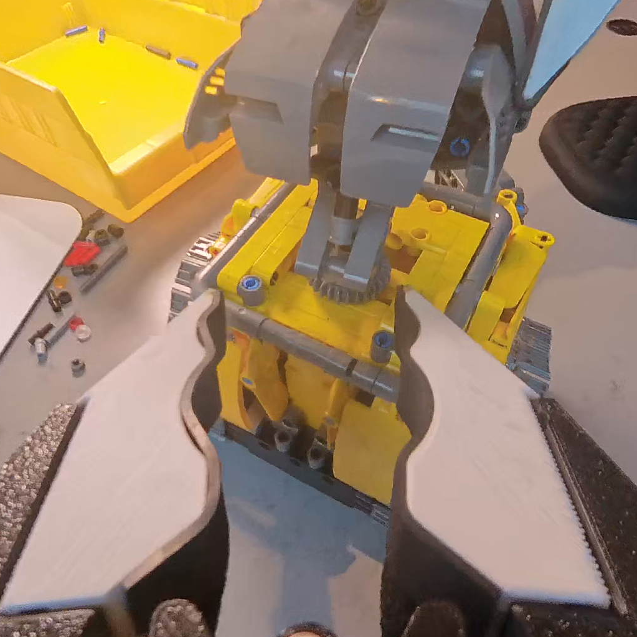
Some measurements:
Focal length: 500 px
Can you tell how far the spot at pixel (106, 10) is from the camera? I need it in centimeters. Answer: 50.8 cm
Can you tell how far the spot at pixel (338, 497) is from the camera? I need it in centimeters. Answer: 22.7 cm
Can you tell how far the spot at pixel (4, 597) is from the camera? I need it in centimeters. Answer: 6.0 cm
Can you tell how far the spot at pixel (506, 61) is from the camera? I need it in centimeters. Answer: 12.8 cm
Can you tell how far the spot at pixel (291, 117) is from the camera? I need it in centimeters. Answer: 12.6 cm
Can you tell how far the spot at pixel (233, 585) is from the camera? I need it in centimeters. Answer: 21.4 cm
